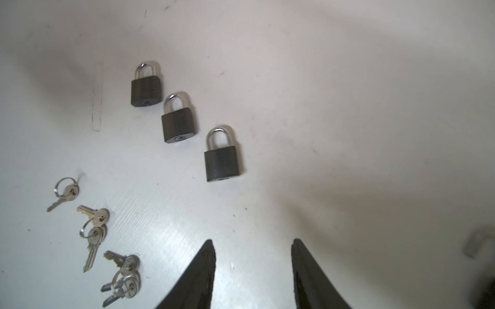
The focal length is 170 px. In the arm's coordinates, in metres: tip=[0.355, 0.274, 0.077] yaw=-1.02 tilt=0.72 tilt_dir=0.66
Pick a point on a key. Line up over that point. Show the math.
Key: pixel (100, 215)
Where the gripper would land: (258, 227)
Offset right in the picture ≈ -0.166 m
Offset up in the picture ≈ 0.009 m
Picture right, in the arm's axes = (cos(yaw), sin(yaw)) = (cos(-1.02), sin(-1.02)) = (0.523, -0.852)
Picture up, in the arm's axes = (-sin(yaw), cos(yaw)) = (0.852, 0.523)
Move = offset right * picture right + offset up * picture up = -0.166 * (0.523, -0.852) + 0.009 * (0.852, 0.523) = (-0.079, 0.146) m
Goal = tip + move = (0.355, 0.274) + (-0.079, 0.146) = (0.276, 0.420) m
Distance to move = sqrt((-0.079)^2 + 0.146^2) = 0.166 m
Lined up to begin with (within 0.02 m)? 0.166 >= 0.02, so no
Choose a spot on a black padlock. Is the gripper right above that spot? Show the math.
Black padlock: pixel (178, 121)
Where the gripper would land: (258, 227)
Offset right in the picture ≈ -0.083 m
Offset up in the picture ≈ 0.098 m
Picture right, in the arm's axes = (cos(yaw), sin(yaw)) = (cos(-1.02), sin(-1.02)) = (0.523, -0.852)
Picture up, in the arm's axes = (-sin(yaw), cos(yaw)) = (0.852, 0.523)
Move = offset right * picture right + offset up * picture up = -0.083 * (0.523, -0.852) + 0.098 * (0.852, 0.523) = (0.040, 0.122) m
Goal = tip + move = (0.355, 0.274) + (0.040, 0.122) = (0.395, 0.396) m
Distance to move = sqrt(0.040^2 + 0.122^2) = 0.128 m
Lined up (within 0.02 m)? 0.128 >= 0.02, so no
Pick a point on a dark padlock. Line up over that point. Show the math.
Dark padlock: pixel (145, 86)
Where the gripper would land: (258, 227)
Offset right in the picture ≈ -0.126 m
Offset up in the picture ≈ 0.140 m
Picture right, in the arm's axes = (cos(yaw), sin(yaw)) = (cos(-1.02), sin(-1.02)) = (0.523, -0.852)
Picture up, in the arm's axes = (-sin(yaw), cos(yaw)) = (0.852, 0.523)
Move = offset right * picture right + offset up * picture up = -0.126 * (0.523, -0.852) + 0.140 * (0.852, 0.523) = (0.053, 0.181) m
Goal = tip + move = (0.355, 0.274) + (0.053, 0.181) = (0.408, 0.455) m
Distance to move = sqrt(0.053^2 + 0.181^2) = 0.189 m
Lined up to begin with (within 0.02 m)? 0.189 >= 0.02, so no
